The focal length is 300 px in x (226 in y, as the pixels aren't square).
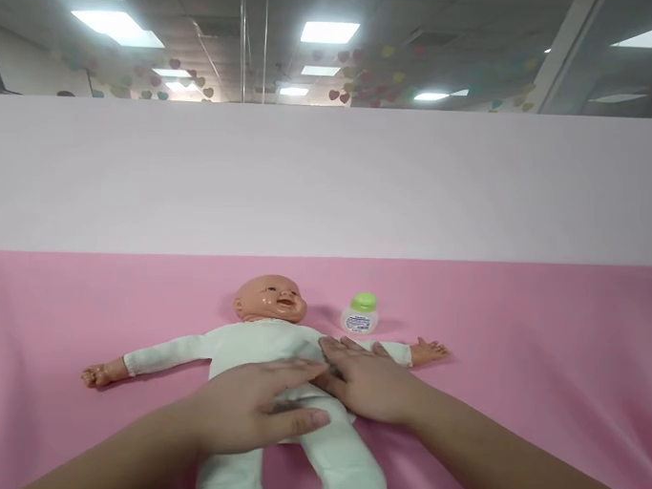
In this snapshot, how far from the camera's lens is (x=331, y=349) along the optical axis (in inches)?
15.78

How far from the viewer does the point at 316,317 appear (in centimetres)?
55.9

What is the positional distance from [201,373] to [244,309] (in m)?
0.134

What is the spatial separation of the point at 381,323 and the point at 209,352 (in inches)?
12.81

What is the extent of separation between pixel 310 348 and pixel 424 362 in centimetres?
18.0

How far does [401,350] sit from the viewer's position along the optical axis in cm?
45.2

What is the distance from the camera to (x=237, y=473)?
22.0 centimetres

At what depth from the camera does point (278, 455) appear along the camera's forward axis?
285 millimetres

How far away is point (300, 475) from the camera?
26.5cm

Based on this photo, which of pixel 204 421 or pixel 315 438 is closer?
pixel 204 421

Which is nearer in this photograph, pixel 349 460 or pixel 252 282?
pixel 349 460

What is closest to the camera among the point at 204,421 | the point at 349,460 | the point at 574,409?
the point at 204,421

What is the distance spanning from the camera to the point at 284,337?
1.314ft

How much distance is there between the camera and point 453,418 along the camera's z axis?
0.285 m

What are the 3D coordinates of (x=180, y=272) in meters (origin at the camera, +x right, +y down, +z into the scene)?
(-0.350, 0.087, 0.683)

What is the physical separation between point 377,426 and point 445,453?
0.095 metres

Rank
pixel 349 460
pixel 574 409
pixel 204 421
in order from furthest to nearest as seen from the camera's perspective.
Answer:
pixel 574 409 > pixel 349 460 > pixel 204 421

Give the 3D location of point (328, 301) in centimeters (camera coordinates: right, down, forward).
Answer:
(0.4, 15.8, 63.3)

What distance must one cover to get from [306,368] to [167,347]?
216 millimetres

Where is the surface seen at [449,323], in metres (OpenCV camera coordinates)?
(0.219, 0.193, 0.590)

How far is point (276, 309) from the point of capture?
428 mm

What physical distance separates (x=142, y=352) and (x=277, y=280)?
247mm
